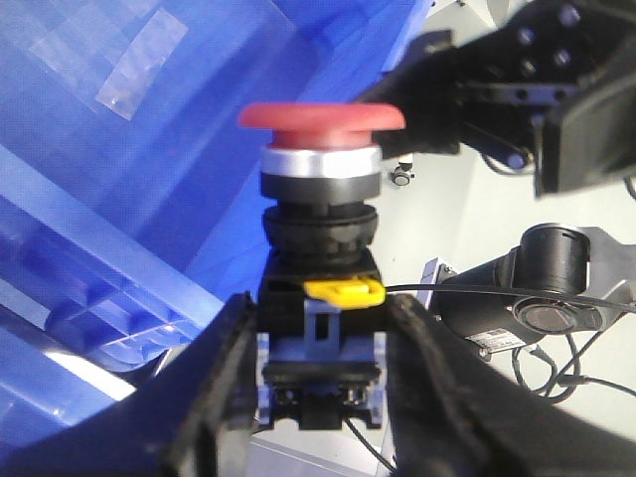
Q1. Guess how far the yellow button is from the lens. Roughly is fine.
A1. ~11 centimetres

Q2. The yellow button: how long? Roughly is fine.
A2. ~2 centimetres

